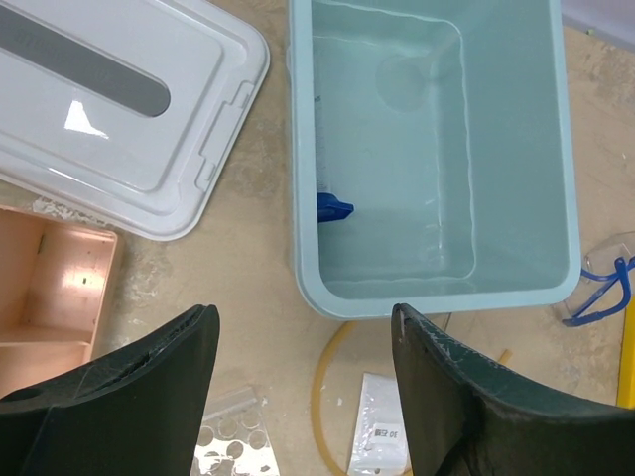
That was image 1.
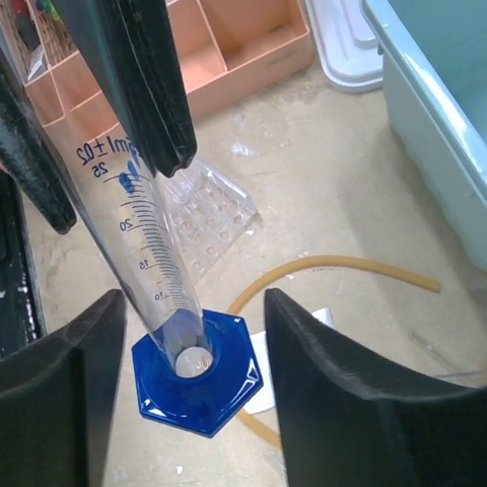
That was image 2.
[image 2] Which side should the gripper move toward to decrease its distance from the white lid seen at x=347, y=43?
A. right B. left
A. right
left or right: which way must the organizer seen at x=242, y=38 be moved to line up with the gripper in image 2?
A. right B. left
B. left
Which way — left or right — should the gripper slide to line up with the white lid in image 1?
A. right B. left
B. left
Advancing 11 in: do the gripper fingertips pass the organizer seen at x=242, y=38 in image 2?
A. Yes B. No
B. No
